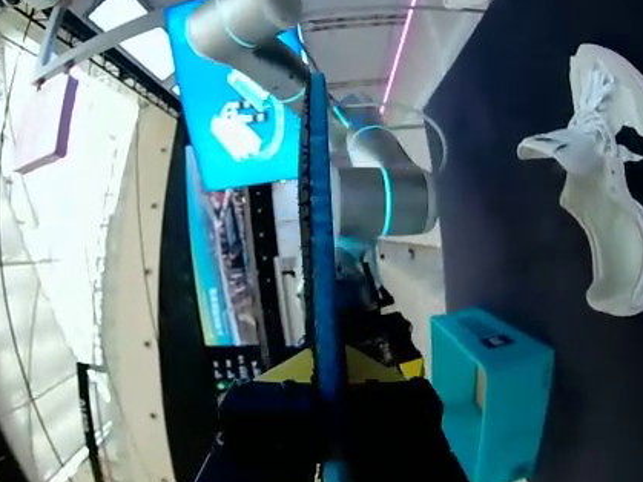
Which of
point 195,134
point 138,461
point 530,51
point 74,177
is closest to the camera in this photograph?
point 530,51

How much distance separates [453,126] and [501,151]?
0.276m

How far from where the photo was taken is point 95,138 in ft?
13.690

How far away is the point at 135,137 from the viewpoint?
521.1 cm

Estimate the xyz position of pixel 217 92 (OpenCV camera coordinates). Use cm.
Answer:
(-52.6, -73.0, 143.9)

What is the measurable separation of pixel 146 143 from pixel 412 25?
5139mm

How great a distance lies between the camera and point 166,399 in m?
5.074

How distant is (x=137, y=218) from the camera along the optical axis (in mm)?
5324

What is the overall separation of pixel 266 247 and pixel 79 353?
14.830ft

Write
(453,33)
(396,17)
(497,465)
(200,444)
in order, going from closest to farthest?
(497,465) → (453,33) → (396,17) → (200,444)

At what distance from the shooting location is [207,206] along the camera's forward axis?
6439mm

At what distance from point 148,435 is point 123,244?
3.557 m

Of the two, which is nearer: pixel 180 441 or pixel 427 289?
pixel 427 289

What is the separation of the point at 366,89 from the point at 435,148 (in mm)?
4267

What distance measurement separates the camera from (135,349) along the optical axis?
4.920 m

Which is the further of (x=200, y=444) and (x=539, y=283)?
(x=200, y=444)

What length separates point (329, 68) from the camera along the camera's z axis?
13.496ft

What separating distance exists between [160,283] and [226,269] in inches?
56.56

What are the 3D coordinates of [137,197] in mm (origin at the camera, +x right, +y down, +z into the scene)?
(-3436, -772, 5320)

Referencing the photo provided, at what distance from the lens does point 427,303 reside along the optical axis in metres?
4.431

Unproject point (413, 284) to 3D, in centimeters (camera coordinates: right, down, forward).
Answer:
(149.0, 72.1, 510.6)

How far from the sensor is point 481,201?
2.322 feet

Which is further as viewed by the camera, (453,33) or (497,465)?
(453,33)
